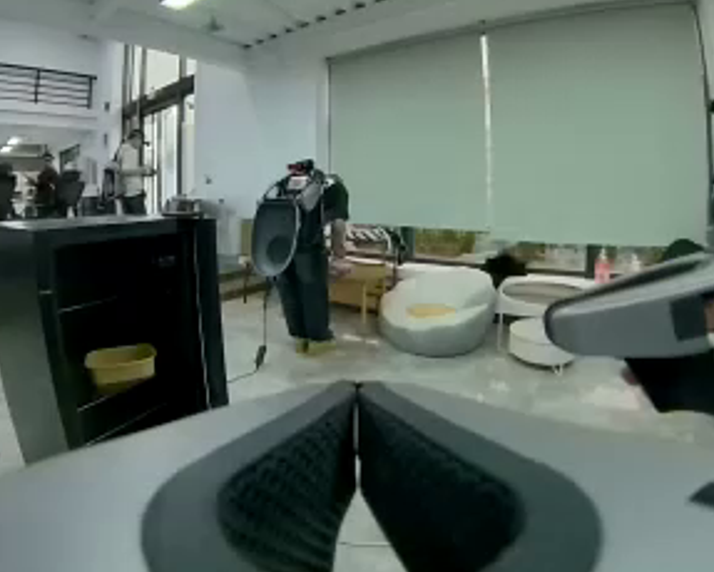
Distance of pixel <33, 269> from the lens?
About 0.520 meters from the camera.
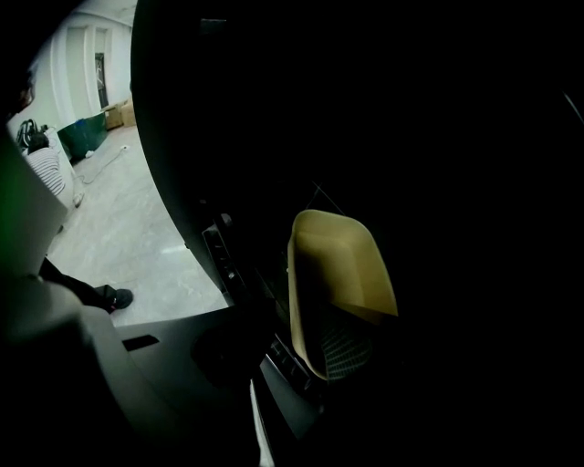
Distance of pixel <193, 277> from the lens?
About 0.664 meters from the camera.
